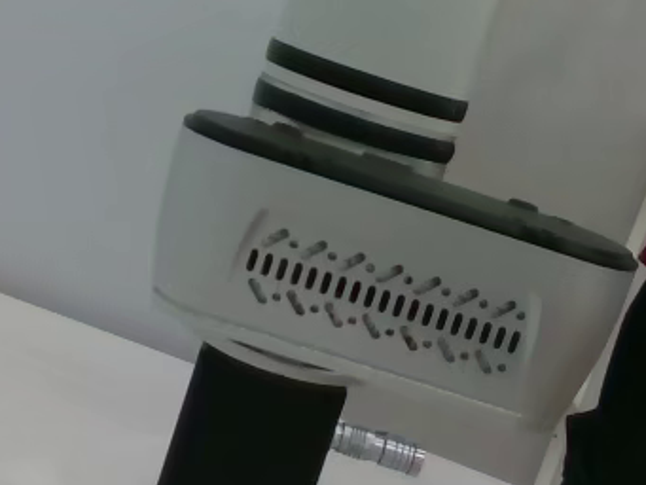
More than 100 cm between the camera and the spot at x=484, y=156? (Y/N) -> Y
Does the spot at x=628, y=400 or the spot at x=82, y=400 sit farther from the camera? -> Comparing the spot at x=82, y=400 and the spot at x=628, y=400, the more distant object is the spot at x=628, y=400.
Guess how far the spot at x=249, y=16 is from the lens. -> The camera depth at the spot at x=249, y=16 is 90.5 cm.
